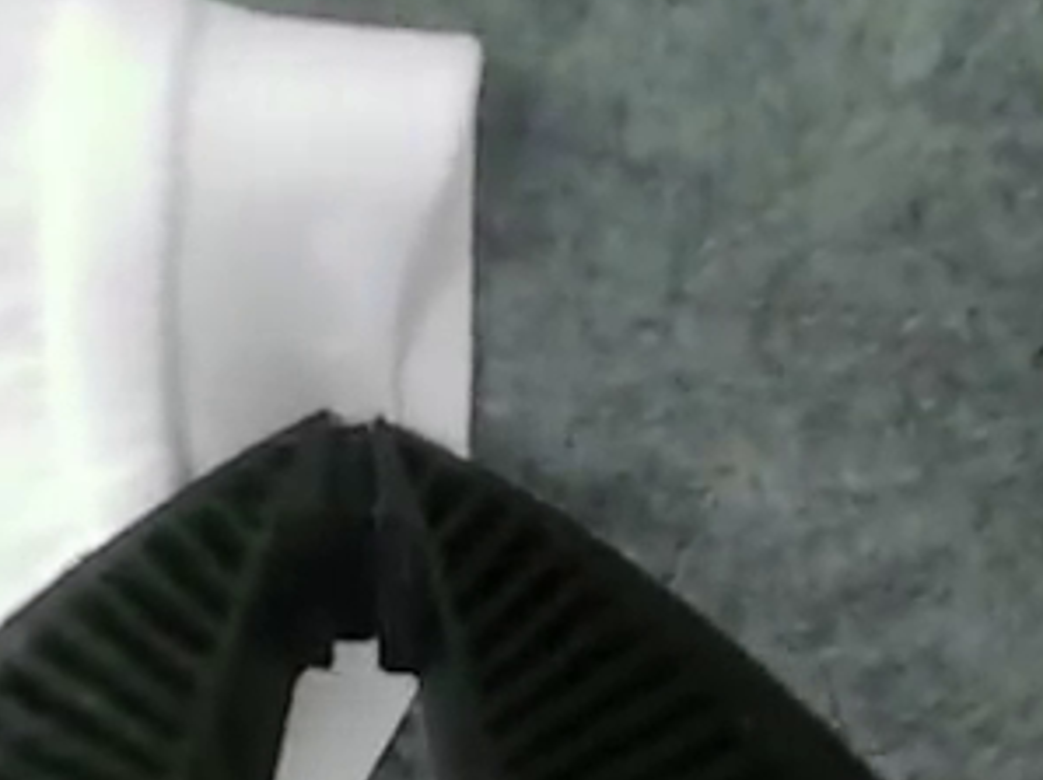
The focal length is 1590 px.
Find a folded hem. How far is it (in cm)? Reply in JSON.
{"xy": [271, 176], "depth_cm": 11.0}
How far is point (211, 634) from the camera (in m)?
0.10
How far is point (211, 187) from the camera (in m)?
0.11
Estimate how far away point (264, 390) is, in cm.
11.7
